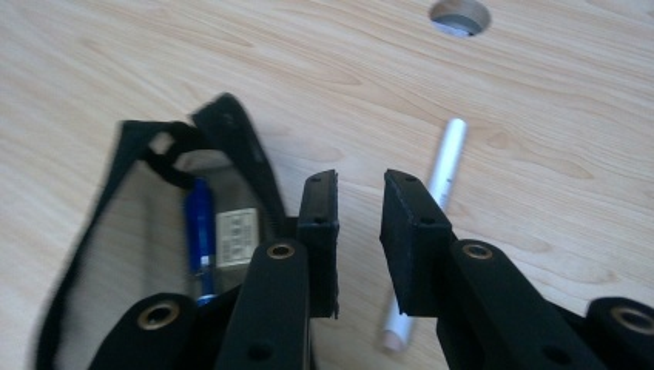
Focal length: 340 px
estimated depth of the point at column 344, row 307 ... 182 mm
deeper object, the point at column 36, row 54 vs the point at column 266, row 267 ... The point at column 36, row 54
which farther the point at column 406, row 318 or the point at column 192, row 93 ... The point at column 192, row 93
spatial distance the point at column 192, row 93 to the point at column 344, row 307 ... 193 mm
the point at column 355, row 233 range from camera ... 200 mm
depth of the point at column 434, row 107 ... 238 mm
d(the point at column 36, row 54, the point at column 406, row 318) ... 360 mm
